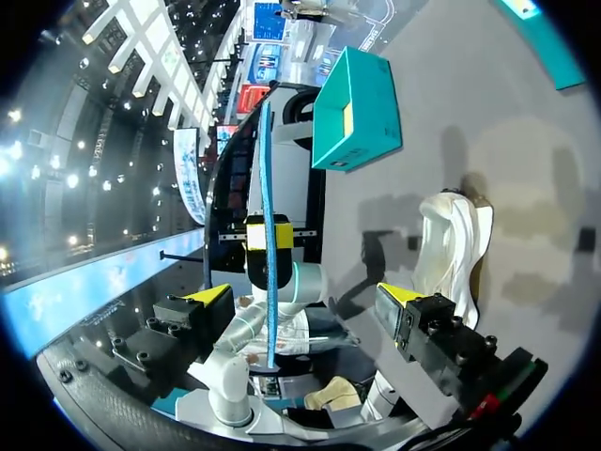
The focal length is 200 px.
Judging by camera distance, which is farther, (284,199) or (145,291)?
(145,291)

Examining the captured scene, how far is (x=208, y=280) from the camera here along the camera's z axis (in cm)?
255.8

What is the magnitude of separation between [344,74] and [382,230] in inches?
20.19

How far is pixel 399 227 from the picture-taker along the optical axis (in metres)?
0.442

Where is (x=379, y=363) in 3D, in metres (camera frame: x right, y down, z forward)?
(0.209, 0.409, 0.417)

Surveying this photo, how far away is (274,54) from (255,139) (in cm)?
582.4

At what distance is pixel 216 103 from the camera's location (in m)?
6.170

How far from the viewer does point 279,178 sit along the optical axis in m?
2.638

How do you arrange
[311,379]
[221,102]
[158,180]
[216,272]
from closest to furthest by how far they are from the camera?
[216,272]
[311,379]
[158,180]
[221,102]

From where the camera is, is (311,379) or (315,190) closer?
(315,190)

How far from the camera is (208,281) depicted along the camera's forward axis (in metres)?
2.556

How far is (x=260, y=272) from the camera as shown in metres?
0.275

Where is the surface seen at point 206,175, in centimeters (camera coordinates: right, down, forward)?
(-329.7, -138.8, 598.7)

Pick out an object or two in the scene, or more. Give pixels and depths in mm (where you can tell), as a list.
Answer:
- shoe (451, 244): 201 mm
- insole (265, 188)

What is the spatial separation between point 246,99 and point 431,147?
743.3 centimetres

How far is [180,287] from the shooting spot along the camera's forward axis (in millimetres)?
5652

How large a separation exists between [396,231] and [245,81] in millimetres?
7898

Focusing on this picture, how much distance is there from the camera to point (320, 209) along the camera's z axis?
279.7cm
